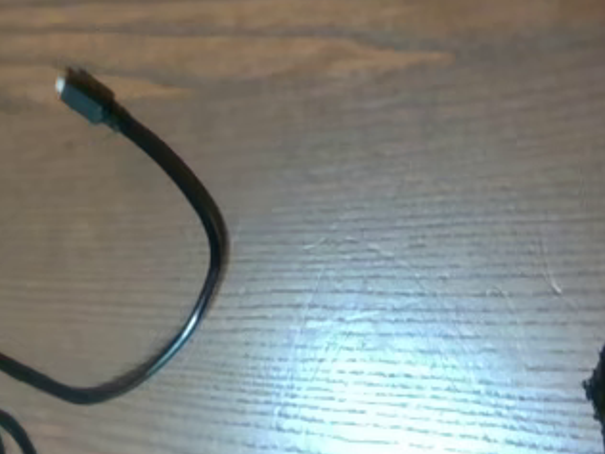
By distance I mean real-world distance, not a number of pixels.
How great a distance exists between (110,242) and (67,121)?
5.6 cm

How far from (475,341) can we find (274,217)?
0.086 meters

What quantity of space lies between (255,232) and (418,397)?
0.284 ft

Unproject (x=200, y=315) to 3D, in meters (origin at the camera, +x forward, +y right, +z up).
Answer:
(0.257, -0.043, -0.036)

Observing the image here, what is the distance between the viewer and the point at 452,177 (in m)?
0.220

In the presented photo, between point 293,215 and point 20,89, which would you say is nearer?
point 293,215

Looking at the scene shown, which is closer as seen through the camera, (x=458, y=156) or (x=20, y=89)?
(x=458, y=156)

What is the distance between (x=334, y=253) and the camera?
0.782 feet

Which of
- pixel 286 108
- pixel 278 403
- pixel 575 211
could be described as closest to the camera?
pixel 575 211

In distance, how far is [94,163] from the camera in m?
0.264

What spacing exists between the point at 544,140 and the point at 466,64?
1.43 inches

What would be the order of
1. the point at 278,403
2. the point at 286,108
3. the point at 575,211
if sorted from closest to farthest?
the point at 575,211 → the point at 286,108 → the point at 278,403

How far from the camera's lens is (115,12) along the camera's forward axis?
24.8 cm

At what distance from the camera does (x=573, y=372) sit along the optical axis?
220 millimetres

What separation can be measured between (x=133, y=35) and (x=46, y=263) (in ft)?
0.366

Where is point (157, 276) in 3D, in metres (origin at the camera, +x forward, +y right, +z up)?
(0.263, -0.062, -0.021)

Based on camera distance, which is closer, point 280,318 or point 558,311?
point 558,311

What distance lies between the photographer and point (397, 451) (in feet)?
0.802

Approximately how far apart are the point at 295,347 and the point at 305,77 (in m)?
0.105

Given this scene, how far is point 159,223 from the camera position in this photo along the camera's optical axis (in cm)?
25.9

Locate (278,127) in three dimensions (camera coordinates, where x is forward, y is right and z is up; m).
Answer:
(0.236, -0.009, 0.038)

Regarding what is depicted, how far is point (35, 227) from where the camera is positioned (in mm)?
279

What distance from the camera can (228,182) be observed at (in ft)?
0.807
